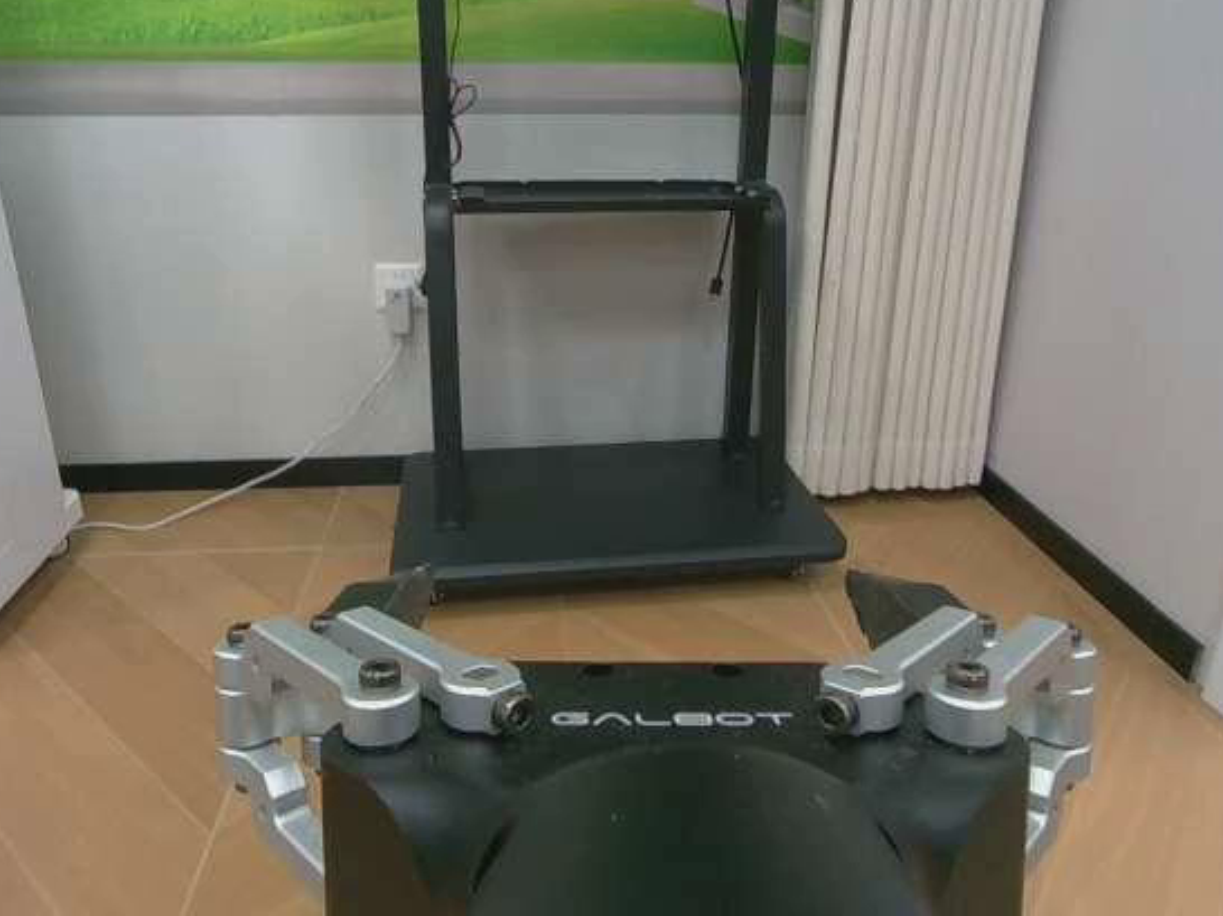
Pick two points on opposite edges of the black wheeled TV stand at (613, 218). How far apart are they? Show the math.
True span ≈ 55.3 cm
Edge pixels: (424, 218), (785, 218)
Span in the image = 785 − 424 = 361 px
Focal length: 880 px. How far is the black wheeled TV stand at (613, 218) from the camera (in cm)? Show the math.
Distance from the camera = focal length × true span ÷ span in the image = 880 × 55.3 ÷ 361 = 134.8 cm
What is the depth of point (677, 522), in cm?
141.0
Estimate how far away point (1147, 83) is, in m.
1.232
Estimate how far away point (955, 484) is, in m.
1.659
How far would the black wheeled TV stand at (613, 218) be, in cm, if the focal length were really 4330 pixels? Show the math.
Distance from the camera = focal length × true span ÷ span in the image = 4330 × 55.3 ÷ 361 = 663.3 cm
